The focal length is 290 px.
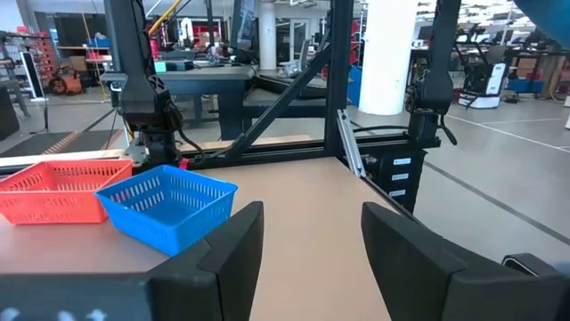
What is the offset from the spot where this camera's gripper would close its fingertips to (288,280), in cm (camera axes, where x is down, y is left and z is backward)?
(11.4, 0.9, -21.7)

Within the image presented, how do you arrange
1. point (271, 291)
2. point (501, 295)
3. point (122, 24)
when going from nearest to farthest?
point (501, 295) < point (271, 291) < point (122, 24)

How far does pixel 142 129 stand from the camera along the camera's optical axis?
0.512m

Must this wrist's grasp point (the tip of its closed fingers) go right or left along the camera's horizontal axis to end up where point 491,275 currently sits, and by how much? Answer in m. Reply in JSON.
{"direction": "right", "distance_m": 0.030}

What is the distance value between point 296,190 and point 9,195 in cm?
41.3

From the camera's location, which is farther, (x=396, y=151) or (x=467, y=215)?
(x=467, y=215)

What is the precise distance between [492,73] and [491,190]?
9.123 feet

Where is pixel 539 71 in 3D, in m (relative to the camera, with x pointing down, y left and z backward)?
(-1.426, -3.929, -4.453)

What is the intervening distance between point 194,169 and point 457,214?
181.5 cm

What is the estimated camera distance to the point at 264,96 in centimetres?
102.1

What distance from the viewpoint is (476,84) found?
4171mm

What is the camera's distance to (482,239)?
5.242ft

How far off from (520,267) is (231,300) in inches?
11.82

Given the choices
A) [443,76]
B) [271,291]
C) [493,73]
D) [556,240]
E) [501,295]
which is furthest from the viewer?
[493,73]

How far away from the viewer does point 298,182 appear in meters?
0.550

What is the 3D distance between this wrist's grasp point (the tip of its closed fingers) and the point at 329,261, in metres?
0.266

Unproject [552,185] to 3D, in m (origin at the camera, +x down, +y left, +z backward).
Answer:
(0.169, -2.064, -2.221)

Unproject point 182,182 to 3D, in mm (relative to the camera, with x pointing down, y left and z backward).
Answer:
(30, 169, -461)

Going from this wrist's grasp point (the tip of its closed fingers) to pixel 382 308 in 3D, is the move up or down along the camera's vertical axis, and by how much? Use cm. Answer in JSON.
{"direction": "down", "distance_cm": 12.9}

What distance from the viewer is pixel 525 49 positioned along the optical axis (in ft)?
13.813

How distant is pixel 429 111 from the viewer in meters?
0.650

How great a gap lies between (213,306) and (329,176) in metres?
0.530

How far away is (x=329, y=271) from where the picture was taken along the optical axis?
13.34 inches

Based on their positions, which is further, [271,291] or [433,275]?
[271,291]

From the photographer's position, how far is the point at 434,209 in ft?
6.214

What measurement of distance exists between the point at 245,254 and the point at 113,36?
0.519m

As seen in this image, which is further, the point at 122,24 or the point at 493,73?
the point at 493,73
